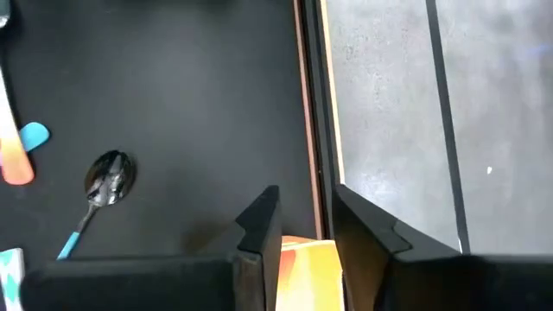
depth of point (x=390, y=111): 1.41 m
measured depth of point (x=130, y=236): 0.25 m
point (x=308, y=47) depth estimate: 0.31 m
